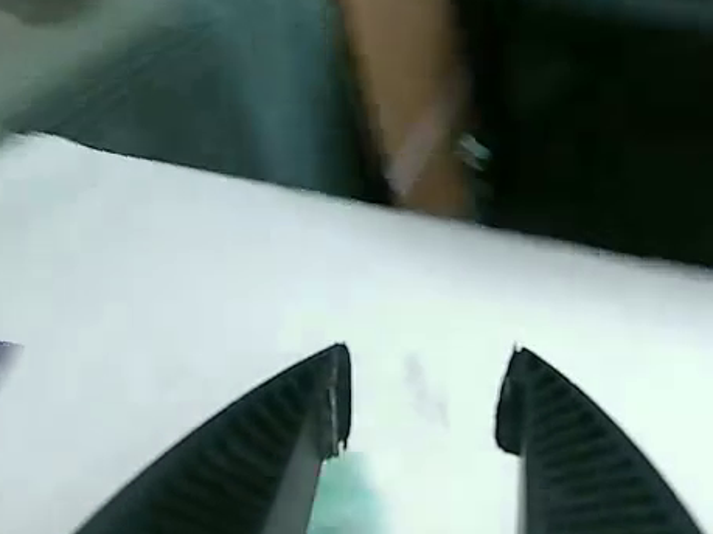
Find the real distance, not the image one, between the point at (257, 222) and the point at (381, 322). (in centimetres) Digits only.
17.1
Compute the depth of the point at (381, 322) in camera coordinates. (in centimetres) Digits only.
51.6
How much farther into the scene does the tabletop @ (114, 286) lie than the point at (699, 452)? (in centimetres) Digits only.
18.7
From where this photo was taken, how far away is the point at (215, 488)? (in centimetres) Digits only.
9.6
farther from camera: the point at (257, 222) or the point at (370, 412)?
point at (257, 222)
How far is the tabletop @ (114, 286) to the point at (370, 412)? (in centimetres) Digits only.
25.7
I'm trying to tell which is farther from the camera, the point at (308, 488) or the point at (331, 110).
point at (331, 110)
